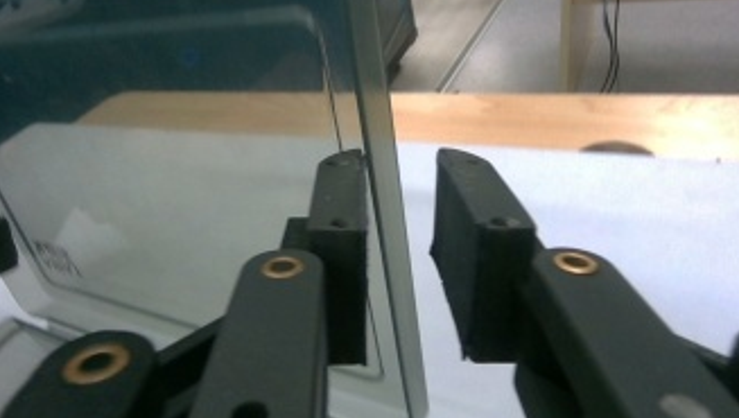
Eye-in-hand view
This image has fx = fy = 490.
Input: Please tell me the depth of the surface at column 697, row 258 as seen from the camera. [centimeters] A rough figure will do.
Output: It's 22 cm away.
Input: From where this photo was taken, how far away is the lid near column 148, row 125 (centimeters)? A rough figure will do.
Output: 17 cm, roughly.
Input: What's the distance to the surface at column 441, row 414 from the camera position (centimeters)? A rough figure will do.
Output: About 19 cm from the camera.
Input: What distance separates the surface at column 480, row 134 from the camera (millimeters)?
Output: It's 360 mm away.
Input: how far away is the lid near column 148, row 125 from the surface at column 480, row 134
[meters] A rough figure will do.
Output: Just about 0.25 m.
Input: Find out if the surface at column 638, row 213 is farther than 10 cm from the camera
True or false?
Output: True.
